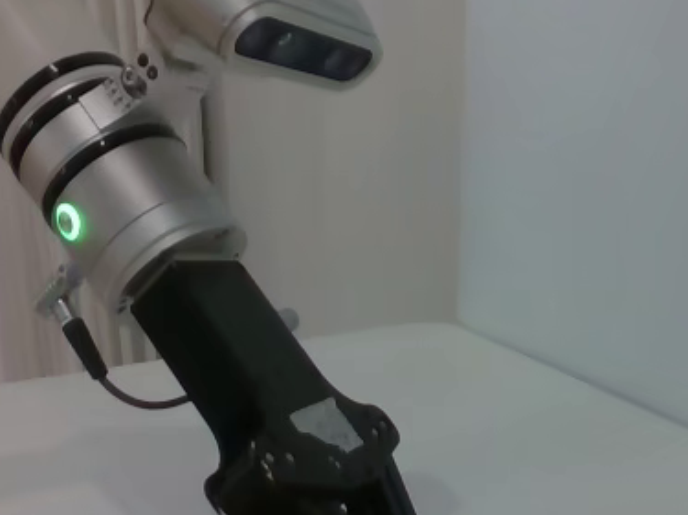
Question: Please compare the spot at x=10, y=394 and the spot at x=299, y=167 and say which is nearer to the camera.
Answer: The spot at x=10, y=394

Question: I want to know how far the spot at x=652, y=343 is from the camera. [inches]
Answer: 26.1 inches

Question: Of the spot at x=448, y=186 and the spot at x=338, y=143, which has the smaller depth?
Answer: The spot at x=448, y=186

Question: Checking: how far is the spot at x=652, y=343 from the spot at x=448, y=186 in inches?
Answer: 12.9 inches

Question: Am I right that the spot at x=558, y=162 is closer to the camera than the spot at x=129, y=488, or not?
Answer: No

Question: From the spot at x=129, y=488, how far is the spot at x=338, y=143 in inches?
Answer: 25.0 inches

